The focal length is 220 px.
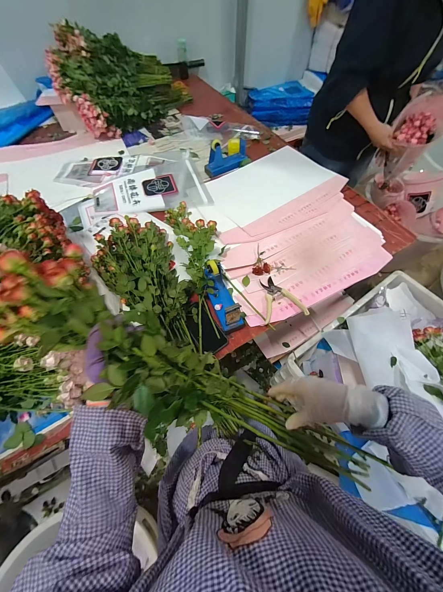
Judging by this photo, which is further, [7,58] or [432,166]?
[432,166]

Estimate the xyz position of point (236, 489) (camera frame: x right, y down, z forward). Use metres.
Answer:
(0.024, 0.316, 0.365)

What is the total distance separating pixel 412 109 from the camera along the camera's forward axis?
91.6 cm

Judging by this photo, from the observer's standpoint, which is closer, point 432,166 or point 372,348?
point 372,348

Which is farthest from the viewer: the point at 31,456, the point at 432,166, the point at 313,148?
the point at 432,166

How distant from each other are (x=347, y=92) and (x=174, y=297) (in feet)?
3.546

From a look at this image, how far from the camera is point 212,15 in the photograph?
1.478 metres

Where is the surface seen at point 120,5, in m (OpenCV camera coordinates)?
(-0.619, -1.786, 1.376)

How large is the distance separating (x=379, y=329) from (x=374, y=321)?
0.031m

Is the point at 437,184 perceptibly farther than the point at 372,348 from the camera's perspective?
Yes

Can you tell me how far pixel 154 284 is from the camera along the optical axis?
663mm

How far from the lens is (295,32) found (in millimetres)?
1835

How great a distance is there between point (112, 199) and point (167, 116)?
76.0 cm

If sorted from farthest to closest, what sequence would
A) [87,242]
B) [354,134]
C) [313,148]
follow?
[313,148]
[354,134]
[87,242]

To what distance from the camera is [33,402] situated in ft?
1.811

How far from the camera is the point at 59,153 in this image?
1138 millimetres

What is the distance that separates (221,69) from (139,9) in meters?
0.598

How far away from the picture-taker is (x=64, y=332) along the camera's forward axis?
0.971 ft

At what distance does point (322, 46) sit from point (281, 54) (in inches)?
13.55

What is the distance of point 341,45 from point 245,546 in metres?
1.460

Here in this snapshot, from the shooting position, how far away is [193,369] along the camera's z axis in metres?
0.331

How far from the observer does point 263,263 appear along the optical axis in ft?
2.432

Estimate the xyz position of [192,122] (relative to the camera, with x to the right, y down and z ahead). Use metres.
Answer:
(-0.160, -0.953, 1.230)
